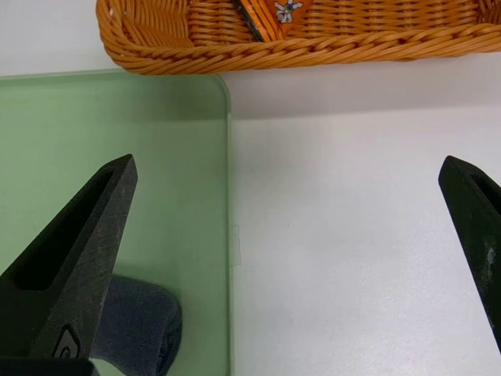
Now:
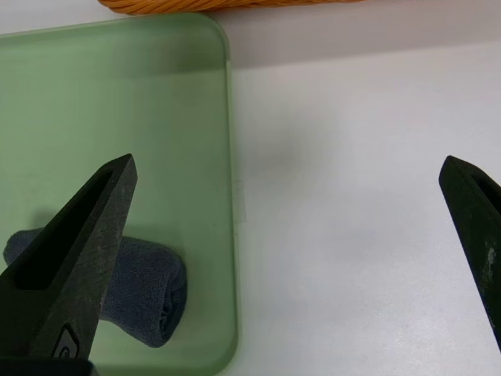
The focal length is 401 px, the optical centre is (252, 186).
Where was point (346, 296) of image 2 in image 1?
[334, 339]
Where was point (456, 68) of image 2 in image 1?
[438, 129]
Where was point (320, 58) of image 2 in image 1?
[314, 113]
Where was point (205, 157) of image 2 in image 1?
[204, 202]
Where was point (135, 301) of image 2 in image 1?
[134, 343]
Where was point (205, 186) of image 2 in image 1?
[202, 230]
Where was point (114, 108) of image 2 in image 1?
[117, 151]
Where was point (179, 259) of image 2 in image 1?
[176, 302]
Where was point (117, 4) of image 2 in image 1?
[131, 65]
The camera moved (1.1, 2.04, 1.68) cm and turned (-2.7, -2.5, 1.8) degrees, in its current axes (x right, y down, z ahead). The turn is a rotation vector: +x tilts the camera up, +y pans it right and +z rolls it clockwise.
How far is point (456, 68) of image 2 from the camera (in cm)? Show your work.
Same point in image 1: (438, 129)
Lens distortion: small
Corrected for the turn = (438, 129) rotated by (2.7, 2.5, -1.8) degrees = (459, 102)
Disparity in y = 102 - 68 = 34 px
Pixels from centre = 102 - 186 = -84 px
Depth = (focal length * move down - pixels from centre * move ahead) / disparity = (401 * 2.04 - (-84) * 1.68) / 34 = (818.04 - (-141.12)) / 34 = 959.16 / 34 = 28.2 cm
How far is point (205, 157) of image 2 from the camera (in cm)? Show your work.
Same point in image 1: (204, 202)
Lens distortion: small
Corrected for the turn = (204, 202) rotated by (2.7, 2.5, -1.8) degrees = (222, 184)
Disparity in y = 184 - 157 = 27 px
Pixels from centre = 184 - 186 = -2 px
Depth = (focal length * move down - pixels from centre * move ahead) / disparity = (401 * 2.04 - (-2) * 1.68) / 27 = (818.04 - (-3.36)) / 27 = 821.4 / 27 = 30.4 cm
